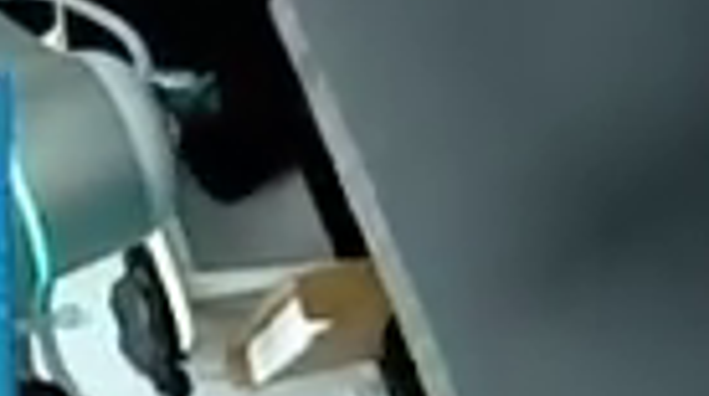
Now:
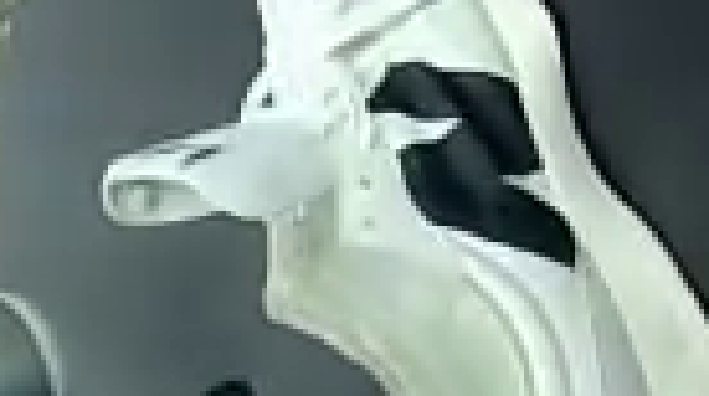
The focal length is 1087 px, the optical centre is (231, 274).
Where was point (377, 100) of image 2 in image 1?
out of view
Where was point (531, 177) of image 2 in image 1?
out of view
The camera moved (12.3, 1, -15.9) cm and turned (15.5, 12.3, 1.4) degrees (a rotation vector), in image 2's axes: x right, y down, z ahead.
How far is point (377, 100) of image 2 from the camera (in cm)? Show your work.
In image 1: out of view, so can't triangulate
Estimated depth ≈ 39.5 cm
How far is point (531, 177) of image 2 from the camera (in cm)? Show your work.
In image 1: out of view, so can't triangulate
Estimated depth ≈ 38.1 cm
